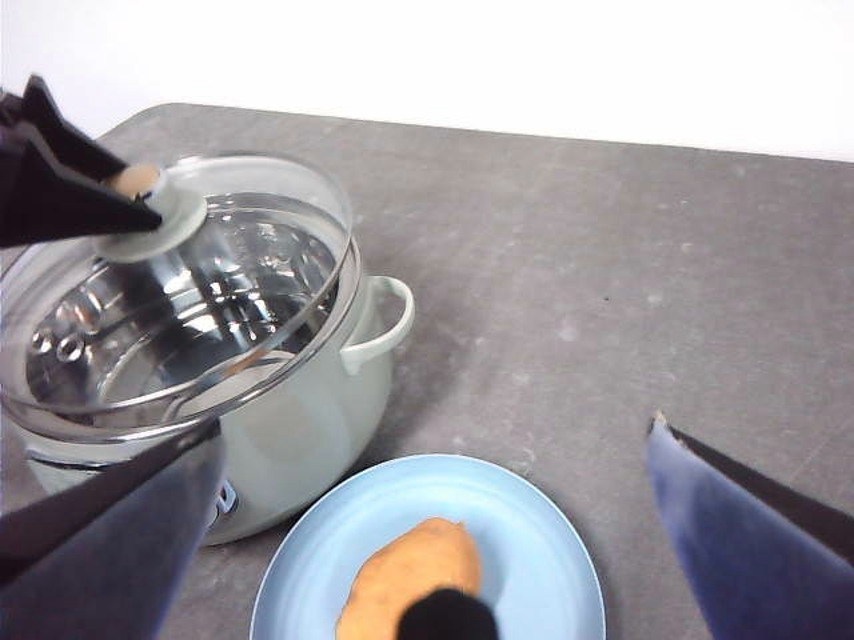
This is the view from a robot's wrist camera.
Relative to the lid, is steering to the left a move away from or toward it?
toward

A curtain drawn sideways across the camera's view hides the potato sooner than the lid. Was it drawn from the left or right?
right

